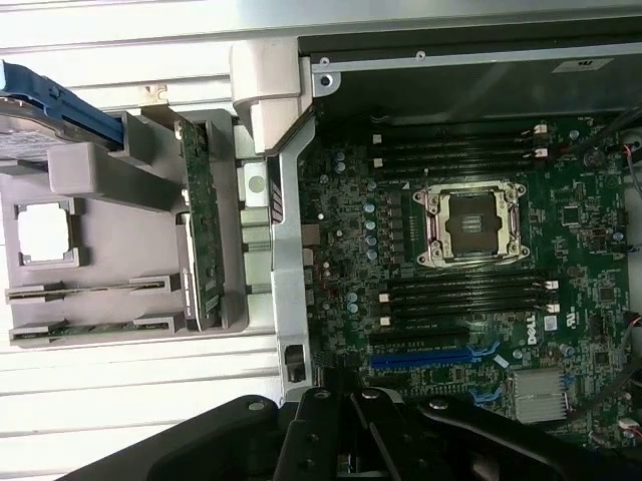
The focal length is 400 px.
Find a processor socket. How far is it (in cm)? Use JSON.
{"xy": [473, 215], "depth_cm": 35.2}
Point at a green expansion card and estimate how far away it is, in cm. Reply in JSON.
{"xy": [204, 280], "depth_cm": 30.3}
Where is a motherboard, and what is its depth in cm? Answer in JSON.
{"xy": [464, 246], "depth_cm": 35.2}
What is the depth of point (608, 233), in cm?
34.7
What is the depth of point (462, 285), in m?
0.354
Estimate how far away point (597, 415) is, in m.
0.361
